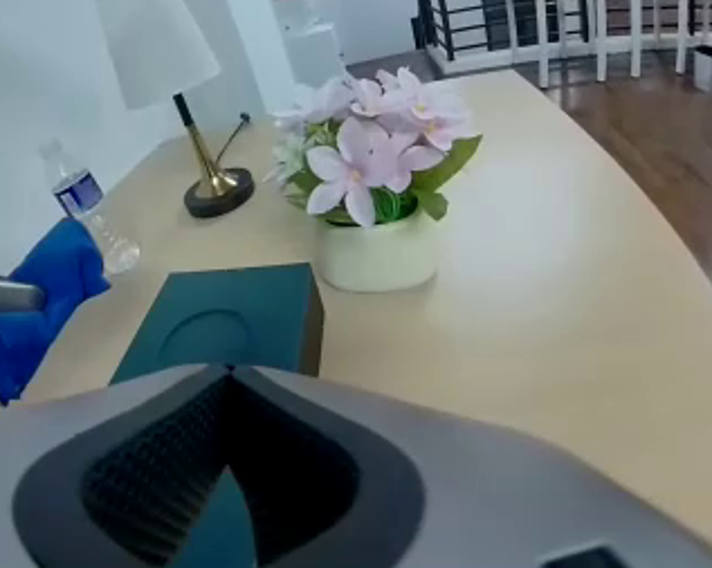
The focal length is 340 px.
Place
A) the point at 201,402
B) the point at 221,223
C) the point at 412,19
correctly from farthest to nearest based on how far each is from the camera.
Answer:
the point at 412,19 > the point at 221,223 > the point at 201,402

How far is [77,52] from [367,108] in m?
0.841

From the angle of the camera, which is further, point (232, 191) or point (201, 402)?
point (232, 191)

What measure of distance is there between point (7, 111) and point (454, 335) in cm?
84.7

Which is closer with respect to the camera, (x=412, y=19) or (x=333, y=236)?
(x=333, y=236)

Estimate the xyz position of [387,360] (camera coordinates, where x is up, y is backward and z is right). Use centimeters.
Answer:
(-6.5, -30.7, 2.8)

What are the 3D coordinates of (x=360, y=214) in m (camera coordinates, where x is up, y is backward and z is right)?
(0.047, -0.234, 0.004)

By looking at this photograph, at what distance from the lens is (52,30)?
42.7 centimetres

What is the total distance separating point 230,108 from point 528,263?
1.139m

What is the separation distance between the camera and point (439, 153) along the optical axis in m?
0.252

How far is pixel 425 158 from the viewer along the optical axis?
25.1 centimetres

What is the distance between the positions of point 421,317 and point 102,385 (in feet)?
1.109

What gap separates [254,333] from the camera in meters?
0.257

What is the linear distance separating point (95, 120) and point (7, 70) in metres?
0.263

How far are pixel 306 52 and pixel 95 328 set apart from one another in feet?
5.581

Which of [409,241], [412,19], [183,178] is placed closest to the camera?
[409,241]

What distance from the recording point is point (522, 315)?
315 millimetres

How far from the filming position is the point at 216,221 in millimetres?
501

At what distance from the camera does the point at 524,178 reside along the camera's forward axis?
444 millimetres

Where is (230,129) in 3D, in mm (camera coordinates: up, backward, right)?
(414, -802, -323)

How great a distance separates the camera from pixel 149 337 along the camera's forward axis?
0.261m

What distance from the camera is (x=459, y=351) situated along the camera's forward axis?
0.996ft

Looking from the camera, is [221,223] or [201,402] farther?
[221,223]
